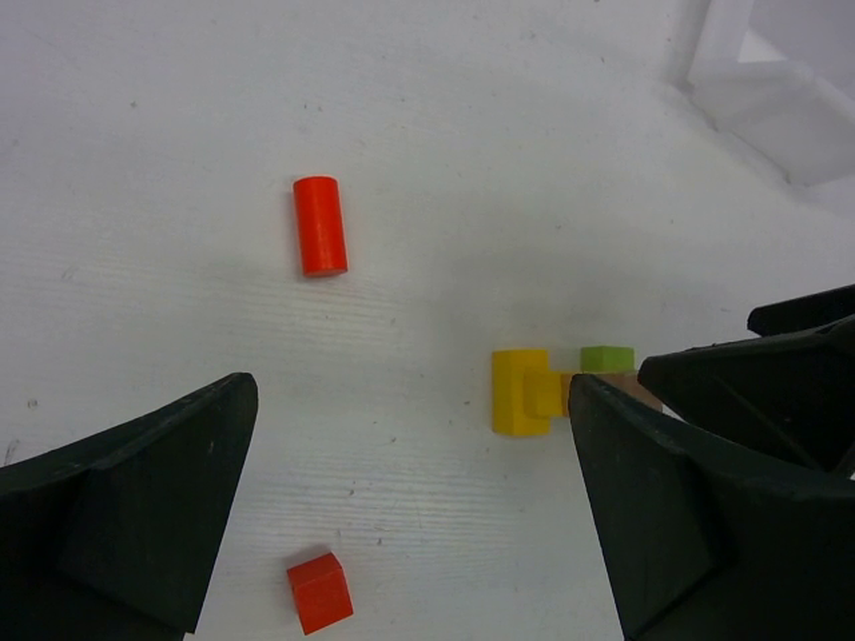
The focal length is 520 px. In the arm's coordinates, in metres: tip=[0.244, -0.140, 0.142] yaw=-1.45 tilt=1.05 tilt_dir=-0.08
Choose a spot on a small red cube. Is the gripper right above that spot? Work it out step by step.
Small red cube: pixel (318, 586)
Where the gripper would land: (325, 412)
Error right in the picture ≈ -0.003 m
Error up in the picture ≈ -0.084 m
Picture right, in the arm's axes = (cos(yaw), sin(yaw)) = (cos(-1.45), sin(-1.45)) = (0.121, -0.993)
Picture up, in the arm's axes = (-sin(yaw), cos(yaw)) = (0.993, 0.121)
Move = error right * picture right + error up * picture up = -0.003 * (0.121, -0.993) + (-0.084) * (0.993, 0.121) = (-0.084, -0.007) m
Goal = tip + move = (0.244, -0.140) + (-0.084, -0.007) = (0.160, -0.147) m
Distance to move = sqrt((-0.084)^2 + (-0.007)^2) = 0.084 m
Lined up (within 0.02 m)? 0.084 >= 0.02, so no
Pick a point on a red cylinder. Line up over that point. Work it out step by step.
Red cylinder: pixel (315, 192)
Where the gripper would land: (325, 412)
Error right in the picture ≈ -0.015 m
Error up in the picture ≈ 0.113 m
Picture right, in the arm's axes = (cos(yaw), sin(yaw)) = (cos(-1.45), sin(-1.45)) = (0.121, -0.993)
Picture up, in the arm's axes = (-sin(yaw), cos(yaw)) = (0.993, 0.121)
Move = error right * picture right + error up * picture up = -0.015 * (0.121, -0.993) + 0.113 * (0.993, 0.121) = (0.110, 0.029) m
Goal = tip + move = (0.244, -0.140) + (0.110, 0.029) = (0.354, -0.111) m
Distance to move = sqrt(0.110^2 + 0.029^2) = 0.114 m
Already lined up (within 0.02 m)? 0.114 >= 0.02, so no
